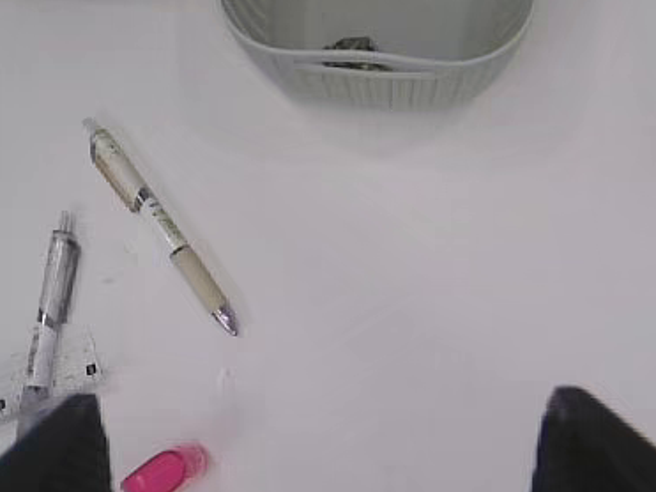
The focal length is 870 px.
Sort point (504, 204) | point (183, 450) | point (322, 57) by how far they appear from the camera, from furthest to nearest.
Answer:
1. point (504, 204)
2. point (183, 450)
3. point (322, 57)

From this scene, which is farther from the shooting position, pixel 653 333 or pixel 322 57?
pixel 653 333

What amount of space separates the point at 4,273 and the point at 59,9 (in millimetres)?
158

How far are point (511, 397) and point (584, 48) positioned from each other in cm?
19.4

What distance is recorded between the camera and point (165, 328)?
1.521 ft

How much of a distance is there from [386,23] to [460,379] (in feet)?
0.659

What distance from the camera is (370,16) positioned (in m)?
0.489

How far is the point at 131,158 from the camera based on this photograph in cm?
48.5

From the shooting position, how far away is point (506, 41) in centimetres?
41.9

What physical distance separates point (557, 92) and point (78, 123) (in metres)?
0.267

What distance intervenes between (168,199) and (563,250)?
214 mm

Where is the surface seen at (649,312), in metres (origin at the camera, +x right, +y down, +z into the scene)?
(0.164, 0.034, 0.444)

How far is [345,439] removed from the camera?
444mm

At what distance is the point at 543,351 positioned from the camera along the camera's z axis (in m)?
0.444

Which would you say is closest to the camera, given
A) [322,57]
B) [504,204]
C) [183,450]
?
[322,57]

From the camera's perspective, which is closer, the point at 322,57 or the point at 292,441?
the point at 322,57

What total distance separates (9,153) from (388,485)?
0.909 feet

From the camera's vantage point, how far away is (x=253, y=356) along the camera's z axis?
45.7 cm

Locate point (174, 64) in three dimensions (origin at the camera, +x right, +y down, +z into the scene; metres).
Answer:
(-0.088, -0.104, 0.495)

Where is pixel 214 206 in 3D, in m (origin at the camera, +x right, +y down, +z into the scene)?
(-0.062, -0.022, 0.475)

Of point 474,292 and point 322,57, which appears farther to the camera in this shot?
point 474,292

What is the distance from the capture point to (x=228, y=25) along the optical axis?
39.4 centimetres

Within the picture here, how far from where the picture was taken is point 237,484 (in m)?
0.444
